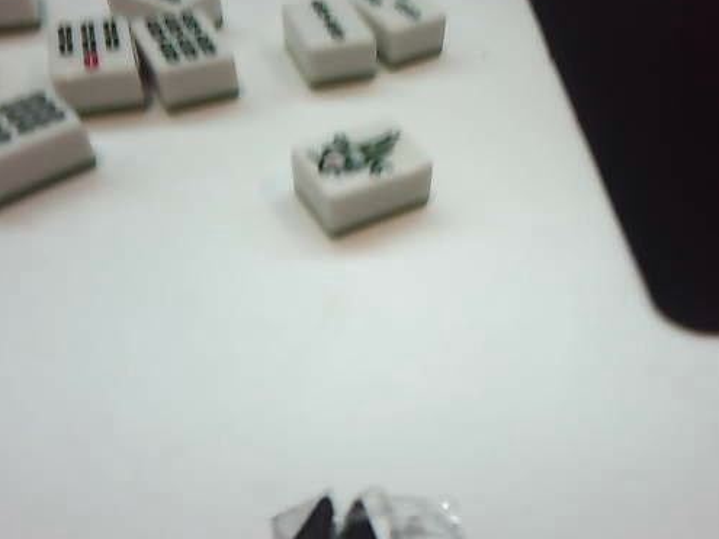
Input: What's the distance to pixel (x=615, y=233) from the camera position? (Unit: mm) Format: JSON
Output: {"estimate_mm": 244}
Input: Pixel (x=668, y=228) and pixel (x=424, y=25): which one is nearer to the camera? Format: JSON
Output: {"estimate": "pixel (x=668, y=228)"}
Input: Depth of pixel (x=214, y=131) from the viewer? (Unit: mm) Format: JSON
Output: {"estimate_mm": 280}
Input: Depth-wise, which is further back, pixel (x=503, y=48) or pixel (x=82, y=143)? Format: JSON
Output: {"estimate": "pixel (x=503, y=48)"}
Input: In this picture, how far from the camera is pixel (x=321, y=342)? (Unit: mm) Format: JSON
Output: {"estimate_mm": 210}
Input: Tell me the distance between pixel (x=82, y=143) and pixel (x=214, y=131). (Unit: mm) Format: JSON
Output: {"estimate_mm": 51}
